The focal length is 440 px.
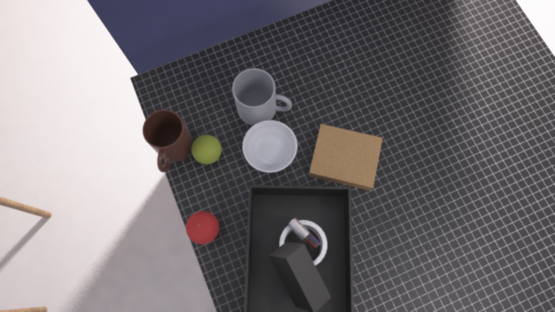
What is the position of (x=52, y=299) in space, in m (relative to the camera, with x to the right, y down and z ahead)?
(-0.898, 0.573, 1.766)

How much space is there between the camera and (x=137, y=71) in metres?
1.26

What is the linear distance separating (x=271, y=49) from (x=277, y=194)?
35.0cm

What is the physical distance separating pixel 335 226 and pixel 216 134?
0.33 m

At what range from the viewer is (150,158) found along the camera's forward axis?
1.93 meters

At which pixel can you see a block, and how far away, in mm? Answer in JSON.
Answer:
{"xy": [300, 276], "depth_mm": 776}

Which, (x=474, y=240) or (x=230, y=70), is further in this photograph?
(x=230, y=70)

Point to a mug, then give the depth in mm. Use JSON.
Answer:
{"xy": [255, 94], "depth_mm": 1002}

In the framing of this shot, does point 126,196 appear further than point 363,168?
Yes

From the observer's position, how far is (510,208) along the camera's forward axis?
36.46 inches

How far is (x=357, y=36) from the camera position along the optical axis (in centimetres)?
104.5

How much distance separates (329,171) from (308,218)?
108 mm

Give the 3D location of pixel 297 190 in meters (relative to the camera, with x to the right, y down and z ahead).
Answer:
(0.039, 0.071, 0.891)

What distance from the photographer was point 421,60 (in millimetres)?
1025

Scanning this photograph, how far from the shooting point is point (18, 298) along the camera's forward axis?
1768 mm

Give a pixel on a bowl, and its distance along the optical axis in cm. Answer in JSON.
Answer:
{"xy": [269, 146], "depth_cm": 96.7}

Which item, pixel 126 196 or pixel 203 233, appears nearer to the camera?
pixel 203 233

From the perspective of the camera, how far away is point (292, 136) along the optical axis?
942 mm

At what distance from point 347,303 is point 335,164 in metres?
0.28

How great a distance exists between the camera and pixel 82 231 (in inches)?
72.51
